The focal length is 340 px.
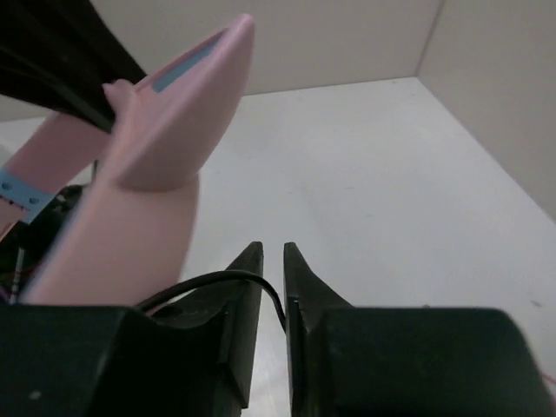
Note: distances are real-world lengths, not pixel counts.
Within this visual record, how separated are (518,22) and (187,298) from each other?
2.372 feet

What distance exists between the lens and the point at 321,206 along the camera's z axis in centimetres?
56.5

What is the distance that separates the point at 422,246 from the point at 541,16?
1.339 ft

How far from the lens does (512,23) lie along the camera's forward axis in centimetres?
57.9

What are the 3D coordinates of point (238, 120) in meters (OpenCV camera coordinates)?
(-0.095, -0.173, 0.688)

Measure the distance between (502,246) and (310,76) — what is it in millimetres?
514

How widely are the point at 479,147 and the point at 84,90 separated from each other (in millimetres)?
742

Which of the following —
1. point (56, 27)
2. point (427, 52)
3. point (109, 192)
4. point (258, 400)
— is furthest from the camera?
point (427, 52)

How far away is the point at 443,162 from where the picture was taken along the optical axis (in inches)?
25.78

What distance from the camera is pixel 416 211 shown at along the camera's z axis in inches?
22.56

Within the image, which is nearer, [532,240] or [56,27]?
[56,27]

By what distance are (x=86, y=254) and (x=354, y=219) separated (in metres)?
0.51

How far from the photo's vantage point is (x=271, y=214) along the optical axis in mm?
548

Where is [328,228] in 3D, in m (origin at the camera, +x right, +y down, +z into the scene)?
(0.068, 0.036, 0.538)

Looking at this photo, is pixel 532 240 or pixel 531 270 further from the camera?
pixel 532 240

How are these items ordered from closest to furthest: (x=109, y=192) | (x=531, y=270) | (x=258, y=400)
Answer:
(x=109, y=192)
(x=258, y=400)
(x=531, y=270)

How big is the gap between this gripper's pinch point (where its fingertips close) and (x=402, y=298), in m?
0.38

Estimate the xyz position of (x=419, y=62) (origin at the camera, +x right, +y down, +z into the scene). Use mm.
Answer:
(325, -349, 825)

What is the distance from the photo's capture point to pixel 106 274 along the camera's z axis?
0.240ft

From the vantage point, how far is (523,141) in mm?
605

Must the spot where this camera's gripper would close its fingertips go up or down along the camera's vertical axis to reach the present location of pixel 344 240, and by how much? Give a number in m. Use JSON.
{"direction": "down", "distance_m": 0.034}

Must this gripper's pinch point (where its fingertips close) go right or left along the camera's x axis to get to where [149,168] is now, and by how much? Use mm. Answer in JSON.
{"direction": "left", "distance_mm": 27}

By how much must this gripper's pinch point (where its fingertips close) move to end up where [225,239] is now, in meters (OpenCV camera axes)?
(-0.084, 0.031, 0.363)

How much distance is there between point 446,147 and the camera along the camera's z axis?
684 mm

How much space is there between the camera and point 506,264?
52.0cm

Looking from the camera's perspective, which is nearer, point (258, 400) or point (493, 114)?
point (258, 400)

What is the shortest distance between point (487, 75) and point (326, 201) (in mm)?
409
